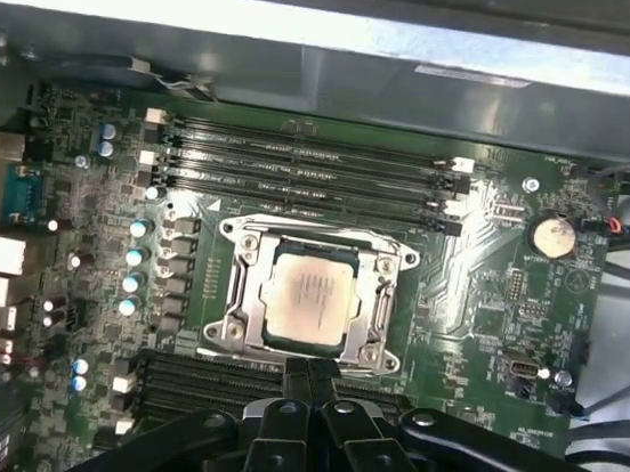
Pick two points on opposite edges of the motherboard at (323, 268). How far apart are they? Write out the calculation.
Real size ≈ 29.8 cm
Edge pixels: (40, 278), (604, 260)
Size in the image = sqrt((604 - 40)^2 + (278 - 260)^2) = 564 px
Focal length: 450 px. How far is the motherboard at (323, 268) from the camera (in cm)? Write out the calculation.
Distance = focal length * real size / size in the image = 450 * 29.8 / 564 = 23.8 cm
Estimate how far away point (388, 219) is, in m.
0.23
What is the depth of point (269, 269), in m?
0.23
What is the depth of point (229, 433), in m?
0.11
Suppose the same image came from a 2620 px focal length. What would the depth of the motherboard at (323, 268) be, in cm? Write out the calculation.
Distance = focal length * real size / size in the image = 2620 * 29.8 / 564 = 138.4 cm
